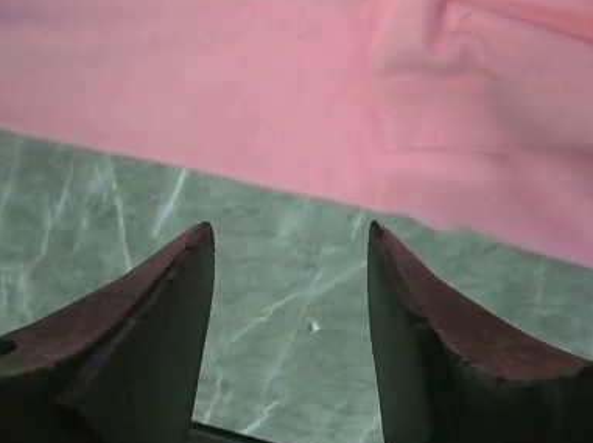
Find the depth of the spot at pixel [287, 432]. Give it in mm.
307
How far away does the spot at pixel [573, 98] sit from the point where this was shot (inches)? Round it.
8
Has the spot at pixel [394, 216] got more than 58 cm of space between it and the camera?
Nope
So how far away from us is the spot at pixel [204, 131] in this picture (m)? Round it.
0.25
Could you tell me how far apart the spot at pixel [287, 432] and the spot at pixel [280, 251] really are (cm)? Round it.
10
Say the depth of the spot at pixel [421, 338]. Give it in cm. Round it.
8
